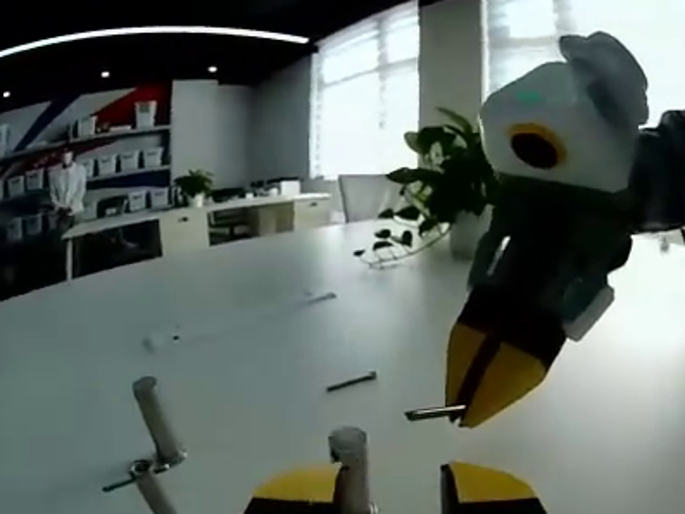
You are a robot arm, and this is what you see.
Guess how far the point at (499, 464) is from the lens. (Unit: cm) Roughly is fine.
The point at (499, 464) sits about 20 centimetres away.
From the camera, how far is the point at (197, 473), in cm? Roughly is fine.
21 centimetres.
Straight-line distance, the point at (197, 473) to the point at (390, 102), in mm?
roughly 3714 millimetres
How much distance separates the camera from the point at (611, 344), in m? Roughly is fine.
0.36 metres or so.
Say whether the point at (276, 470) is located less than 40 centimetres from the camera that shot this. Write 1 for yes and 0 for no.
1
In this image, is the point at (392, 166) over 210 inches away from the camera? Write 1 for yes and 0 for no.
0
